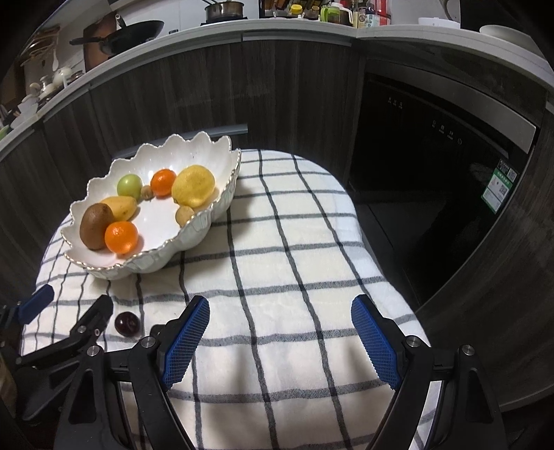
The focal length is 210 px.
The spot at column 234, row 147 appears at a camera distance of 75.8 centimetres.
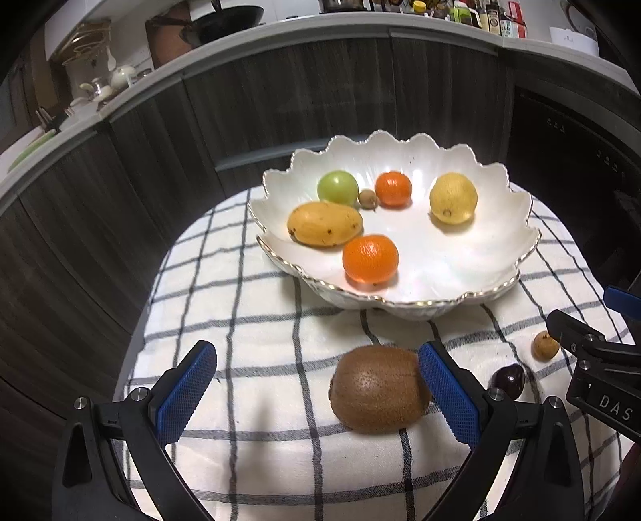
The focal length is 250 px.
The spot at column 464, row 335 appears at a camera distance of 17.1 centimetres.
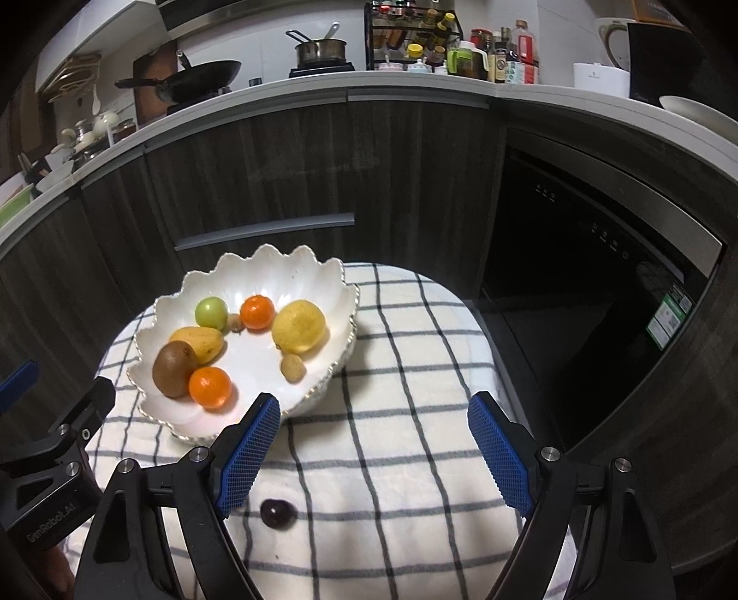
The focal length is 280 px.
The spot at column 552, row 417 appears at a camera distance of 53.3 centimetres.
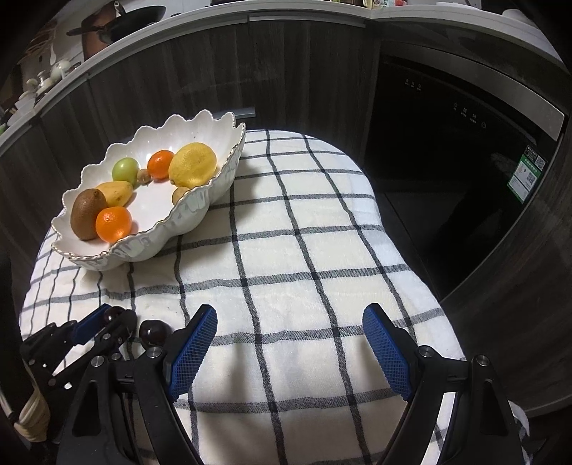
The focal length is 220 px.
The spot at column 186, row 386 appears at a camera distance of 6.7 centimetres.
